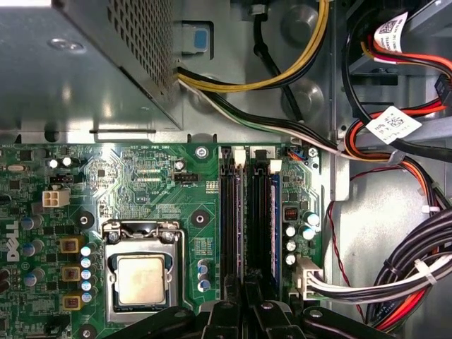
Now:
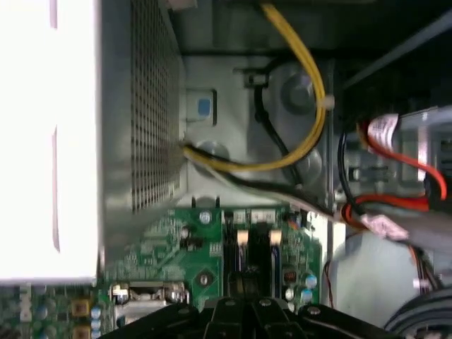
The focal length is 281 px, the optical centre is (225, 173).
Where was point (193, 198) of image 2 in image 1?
[189, 135]
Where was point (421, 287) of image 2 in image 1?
[431, 211]
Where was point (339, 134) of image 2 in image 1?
[342, 68]
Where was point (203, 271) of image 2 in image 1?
[199, 209]
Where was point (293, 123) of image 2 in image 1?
[294, 58]
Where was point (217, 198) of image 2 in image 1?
[214, 135]
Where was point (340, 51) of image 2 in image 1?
out of view
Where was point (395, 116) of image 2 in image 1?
[405, 14]
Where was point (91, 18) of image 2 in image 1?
out of view
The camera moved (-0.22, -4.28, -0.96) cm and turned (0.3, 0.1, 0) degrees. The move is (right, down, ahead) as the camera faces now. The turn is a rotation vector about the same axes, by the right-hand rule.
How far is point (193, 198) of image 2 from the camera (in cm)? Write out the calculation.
Match in image 1: (189, 135)
Lens distortion: small
With the camera's turn undone = (189, 135) rotated by (-0.3, -0.1, 0) degrees = (189, 136)
Parallax in y = 136 - 198 = -62 px
Pixels from centre = 136 - 173 = -37 px
Depth = (focal length * move down - pixels from centre * move ahead) / parallax = (281 * (-4.28) - (-37) * (-0.96)) / (-62) = (-1202.68 - 35.52) / (-62) = -1238.2 / (-62) = 20.0 cm
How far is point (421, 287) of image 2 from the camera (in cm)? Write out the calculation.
Match in image 1: (431, 211)
Lens distortion: small
With the camera's turn undone = (431, 211) rotated by (-0.3, -0.1, 0) degrees = (430, 212)
Parallax in y = 212 - 287 = -75 px
Pixels from centre = 212 - 173 = 39 px
Depth = (focal length * move down - pixels from centre * move ahead) / parallax = (281 * (-4.28) - 39 * (-0.96)) / (-75) = (-1202.68 - (-37.44)) / (-75) = -1165.24 / (-75) = 15.5 cm
